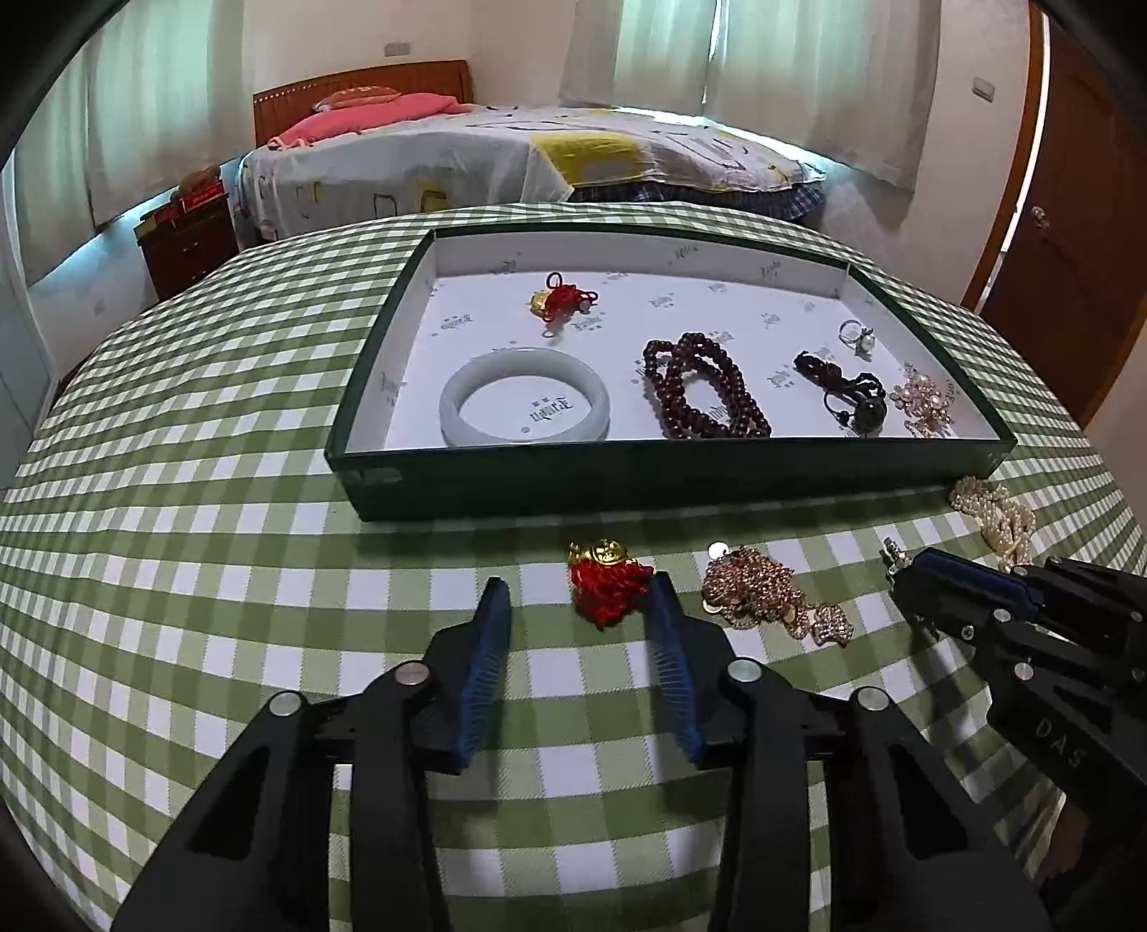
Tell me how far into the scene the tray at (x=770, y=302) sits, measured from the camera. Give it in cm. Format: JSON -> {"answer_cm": 27.5}
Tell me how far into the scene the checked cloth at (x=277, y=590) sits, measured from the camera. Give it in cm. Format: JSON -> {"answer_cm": 12.0}
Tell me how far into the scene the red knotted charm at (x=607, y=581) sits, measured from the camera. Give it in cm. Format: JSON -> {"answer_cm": 12.7}
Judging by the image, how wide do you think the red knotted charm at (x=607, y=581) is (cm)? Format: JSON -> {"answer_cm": 2.7}
